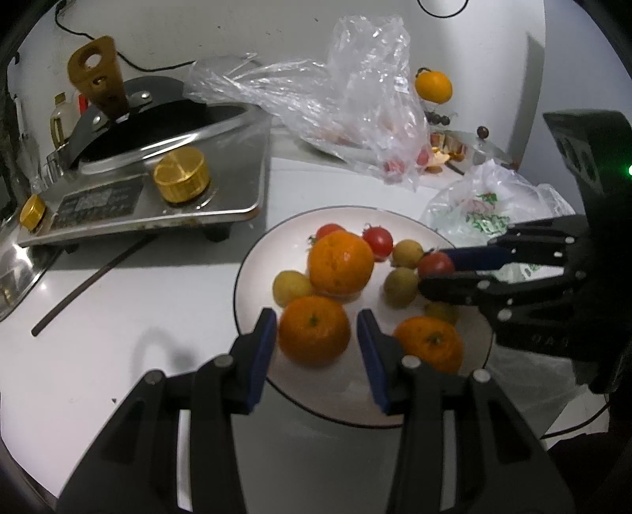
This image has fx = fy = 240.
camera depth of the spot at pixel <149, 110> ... 0.228 m
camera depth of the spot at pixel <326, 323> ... 0.109 m
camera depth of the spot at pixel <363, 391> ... 0.121 m
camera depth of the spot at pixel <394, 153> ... 0.318 m
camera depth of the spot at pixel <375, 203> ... 0.286 m
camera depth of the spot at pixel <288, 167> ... 0.350 m
